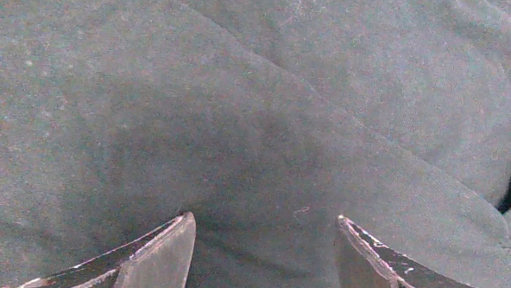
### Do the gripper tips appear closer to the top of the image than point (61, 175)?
No.

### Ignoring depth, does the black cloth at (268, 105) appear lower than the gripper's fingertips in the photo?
No.

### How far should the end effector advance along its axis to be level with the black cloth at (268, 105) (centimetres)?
Approx. 5.1 centimetres.

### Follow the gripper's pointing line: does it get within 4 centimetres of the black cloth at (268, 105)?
yes

